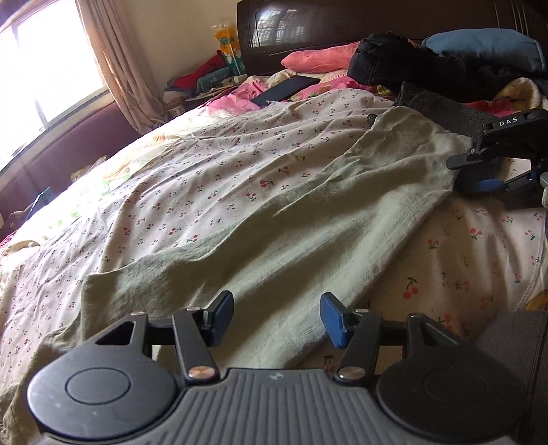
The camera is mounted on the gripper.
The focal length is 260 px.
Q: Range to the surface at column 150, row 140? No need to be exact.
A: About 82 centimeters
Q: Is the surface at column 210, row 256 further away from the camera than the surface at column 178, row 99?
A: No
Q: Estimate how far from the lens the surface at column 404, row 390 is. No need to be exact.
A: About 5 centimeters
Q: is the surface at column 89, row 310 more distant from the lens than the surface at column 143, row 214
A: No
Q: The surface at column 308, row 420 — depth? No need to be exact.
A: About 4 centimeters
